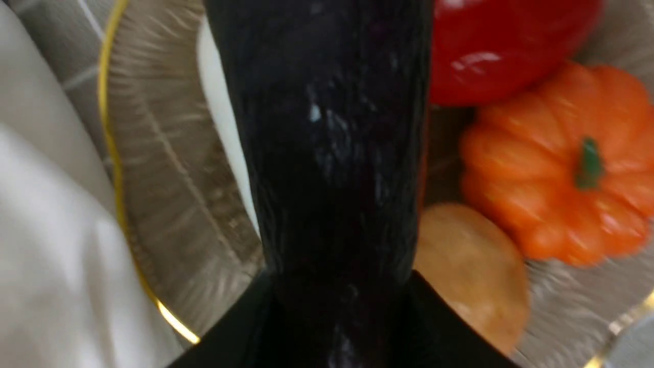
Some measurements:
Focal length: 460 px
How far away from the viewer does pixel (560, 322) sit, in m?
0.239 m.
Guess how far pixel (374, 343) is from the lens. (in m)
0.096 m.
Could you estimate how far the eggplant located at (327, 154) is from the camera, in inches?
3.0 in.
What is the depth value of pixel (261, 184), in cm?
8.4 cm.
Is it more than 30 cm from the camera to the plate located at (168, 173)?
No.
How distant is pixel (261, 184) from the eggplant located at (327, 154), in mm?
15 mm.
